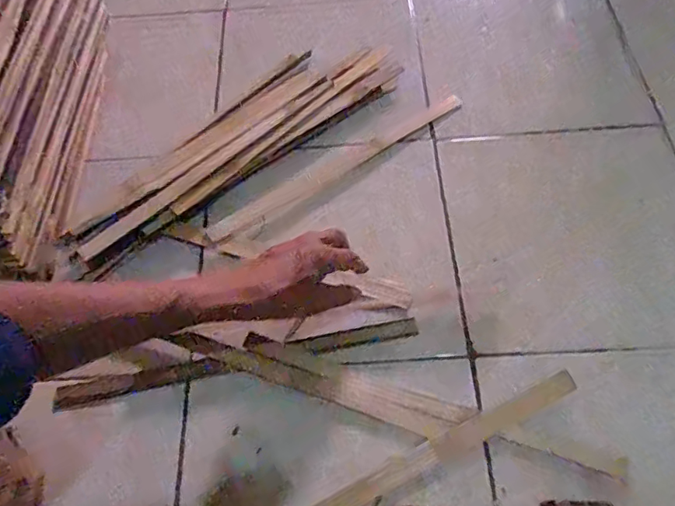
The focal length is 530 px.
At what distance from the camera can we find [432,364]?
1.804ft

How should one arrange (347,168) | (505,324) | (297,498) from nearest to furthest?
(297,498) → (505,324) → (347,168)

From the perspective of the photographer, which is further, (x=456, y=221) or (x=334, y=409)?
(x=456, y=221)

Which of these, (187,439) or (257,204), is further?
(257,204)

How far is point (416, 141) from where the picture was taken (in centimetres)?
68.7

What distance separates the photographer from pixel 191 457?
1.723 feet

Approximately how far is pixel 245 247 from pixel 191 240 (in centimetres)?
6.3

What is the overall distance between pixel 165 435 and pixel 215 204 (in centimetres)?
26.6

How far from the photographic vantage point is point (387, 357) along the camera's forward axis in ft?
1.827

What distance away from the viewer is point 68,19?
619 mm

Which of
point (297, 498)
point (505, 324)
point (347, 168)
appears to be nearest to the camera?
point (297, 498)

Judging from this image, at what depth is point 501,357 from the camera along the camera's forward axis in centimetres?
54.9

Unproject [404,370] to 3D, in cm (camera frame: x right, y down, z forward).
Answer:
(7.0, 12.3, 55.0)

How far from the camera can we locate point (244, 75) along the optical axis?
3.181 ft

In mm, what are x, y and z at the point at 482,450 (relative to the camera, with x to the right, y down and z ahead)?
(138, 187, 499)

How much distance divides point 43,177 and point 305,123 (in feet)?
1.019

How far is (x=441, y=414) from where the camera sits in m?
0.523

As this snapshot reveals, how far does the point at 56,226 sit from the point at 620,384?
2.096ft

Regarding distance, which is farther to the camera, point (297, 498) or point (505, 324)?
point (505, 324)

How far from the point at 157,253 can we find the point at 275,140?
0.666 ft

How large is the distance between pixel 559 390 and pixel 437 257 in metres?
0.186

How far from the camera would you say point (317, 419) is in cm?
53.6

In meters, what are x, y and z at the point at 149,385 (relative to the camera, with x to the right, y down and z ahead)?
(-0.197, 0.139, 0.552)
